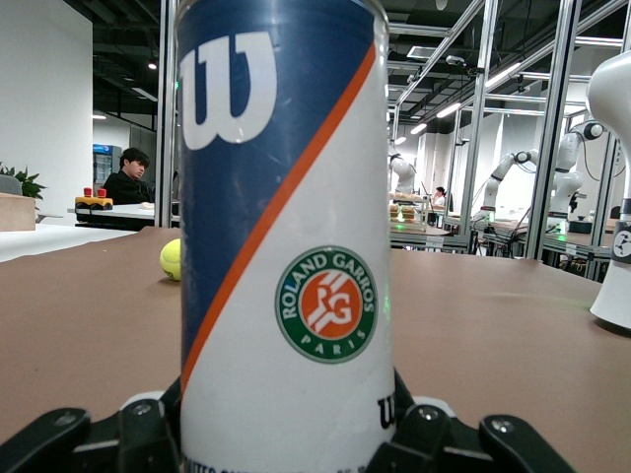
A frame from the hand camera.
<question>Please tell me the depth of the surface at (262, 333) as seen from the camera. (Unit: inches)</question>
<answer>I'd say 3.8 in.</answer>
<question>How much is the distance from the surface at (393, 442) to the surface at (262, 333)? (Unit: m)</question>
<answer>Somewhere around 0.042 m.</answer>
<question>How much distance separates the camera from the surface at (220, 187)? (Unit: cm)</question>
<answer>Around 10.0 cm.</answer>
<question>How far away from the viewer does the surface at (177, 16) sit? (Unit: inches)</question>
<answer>Maybe 4.3 in.</answer>
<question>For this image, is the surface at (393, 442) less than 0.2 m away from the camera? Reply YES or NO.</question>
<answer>YES</answer>
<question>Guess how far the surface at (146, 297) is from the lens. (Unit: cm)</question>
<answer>51.7 cm.</answer>
